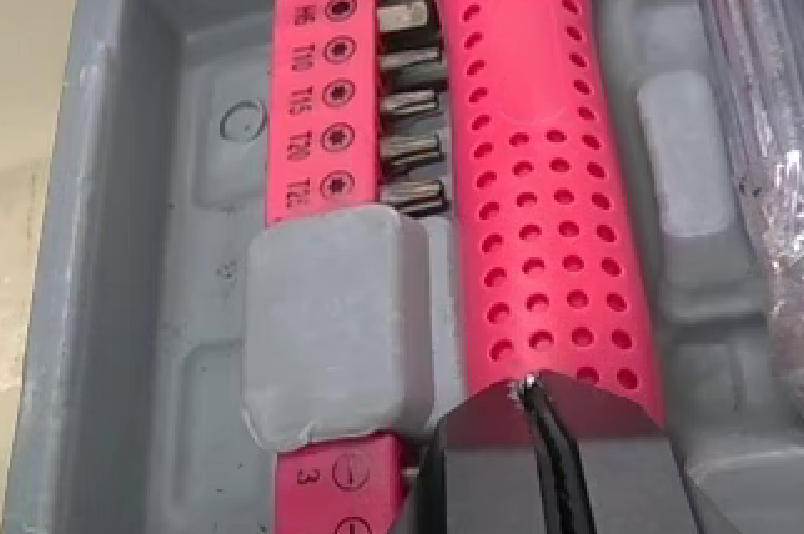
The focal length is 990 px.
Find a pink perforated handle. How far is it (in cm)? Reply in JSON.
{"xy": [540, 168], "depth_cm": 12.2}
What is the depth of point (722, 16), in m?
0.130
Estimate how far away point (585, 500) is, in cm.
7.6
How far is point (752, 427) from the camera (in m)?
0.112
